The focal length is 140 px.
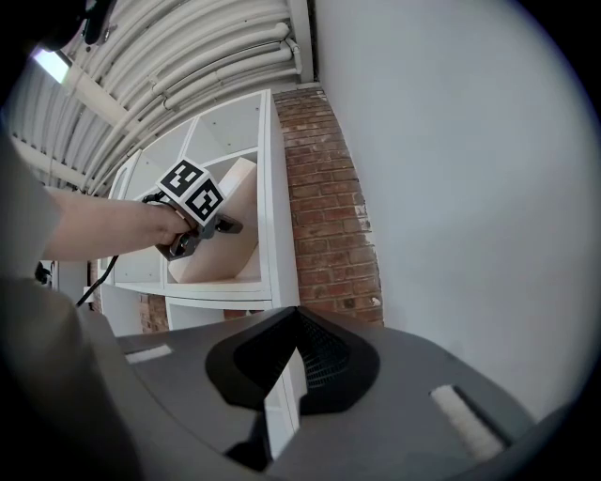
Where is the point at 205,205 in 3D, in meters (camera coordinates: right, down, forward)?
(-0.145, -0.052, 0.199)

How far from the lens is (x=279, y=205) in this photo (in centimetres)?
32.5

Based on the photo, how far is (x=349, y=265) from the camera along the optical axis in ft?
1.707

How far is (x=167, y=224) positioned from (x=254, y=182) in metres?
0.204

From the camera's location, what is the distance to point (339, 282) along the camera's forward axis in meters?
0.515

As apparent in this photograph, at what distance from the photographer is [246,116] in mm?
431

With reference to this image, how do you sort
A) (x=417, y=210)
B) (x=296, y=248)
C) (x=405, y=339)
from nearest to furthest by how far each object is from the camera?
(x=405, y=339) < (x=417, y=210) < (x=296, y=248)

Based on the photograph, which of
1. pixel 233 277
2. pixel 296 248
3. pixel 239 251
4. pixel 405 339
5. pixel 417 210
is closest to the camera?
pixel 405 339

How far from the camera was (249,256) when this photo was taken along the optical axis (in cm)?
49.2

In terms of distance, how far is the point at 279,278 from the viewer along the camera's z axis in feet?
0.800

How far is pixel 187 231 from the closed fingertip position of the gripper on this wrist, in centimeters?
22.3

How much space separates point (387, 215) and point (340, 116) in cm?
59.9

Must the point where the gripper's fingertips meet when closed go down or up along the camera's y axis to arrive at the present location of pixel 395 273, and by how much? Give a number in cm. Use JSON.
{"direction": "down", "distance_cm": 5.6}

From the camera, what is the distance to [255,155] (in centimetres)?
30.3

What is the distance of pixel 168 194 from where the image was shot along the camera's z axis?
0.162 meters

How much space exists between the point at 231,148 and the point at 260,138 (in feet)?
1.324

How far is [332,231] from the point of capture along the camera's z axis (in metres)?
0.550

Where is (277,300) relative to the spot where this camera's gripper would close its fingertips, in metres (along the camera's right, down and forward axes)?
(-0.027, 0.054, 0.124)

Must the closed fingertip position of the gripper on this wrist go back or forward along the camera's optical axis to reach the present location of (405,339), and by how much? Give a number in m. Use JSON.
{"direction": "back", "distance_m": 0.052}

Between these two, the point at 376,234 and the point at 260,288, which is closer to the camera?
the point at 260,288

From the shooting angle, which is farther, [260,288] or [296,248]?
[296,248]

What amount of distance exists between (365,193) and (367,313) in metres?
0.478

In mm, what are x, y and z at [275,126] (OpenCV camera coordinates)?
(-71, -367, 394)

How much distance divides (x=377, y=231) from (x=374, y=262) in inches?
4.90

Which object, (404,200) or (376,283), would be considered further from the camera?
(376,283)

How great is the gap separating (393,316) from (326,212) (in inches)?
17.92

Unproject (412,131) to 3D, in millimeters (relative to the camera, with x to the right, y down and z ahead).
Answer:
(233, -216, 197)
